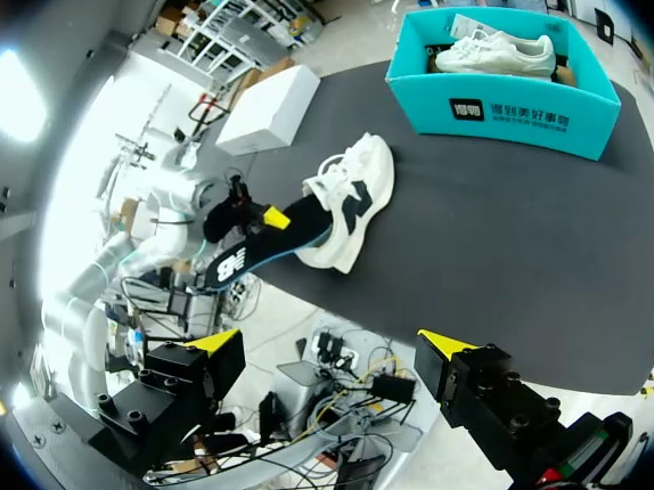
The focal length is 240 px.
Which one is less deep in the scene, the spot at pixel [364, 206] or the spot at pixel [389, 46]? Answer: The spot at pixel [364, 206]
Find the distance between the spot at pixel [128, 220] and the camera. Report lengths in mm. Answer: Approx. 3073 mm
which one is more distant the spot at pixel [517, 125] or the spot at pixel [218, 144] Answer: The spot at pixel [218, 144]
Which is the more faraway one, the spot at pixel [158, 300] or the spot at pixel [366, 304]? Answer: The spot at pixel [158, 300]
